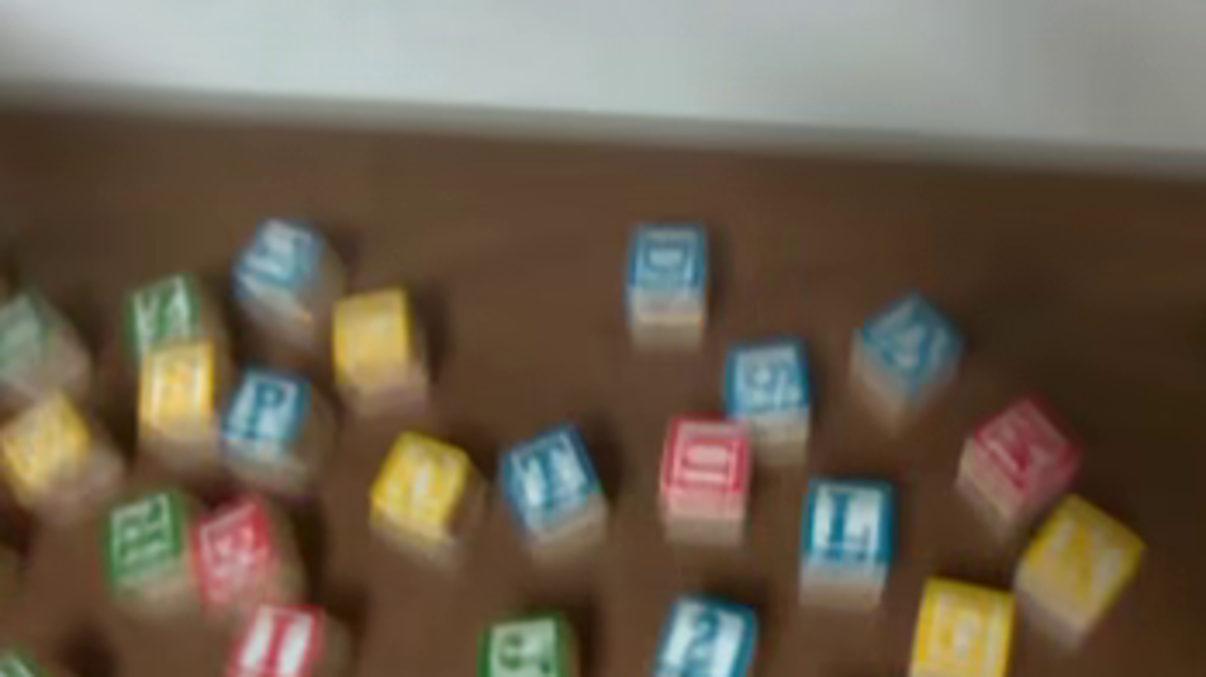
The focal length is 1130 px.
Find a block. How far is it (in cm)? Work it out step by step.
Location: (1079, 564)
Edges: (1035, 543), (1113, 599)
Size in the image = √((1113 - 1035)² + (599 - 543)²) = 96 px
Real size ≈ 3.1 cm
Distance from the camera = focal length × real size / size in the image = 1130 × 3.1 / 96 = 36.5 cm
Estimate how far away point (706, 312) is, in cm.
46.2
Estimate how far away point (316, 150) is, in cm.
53.5
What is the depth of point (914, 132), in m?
0.51
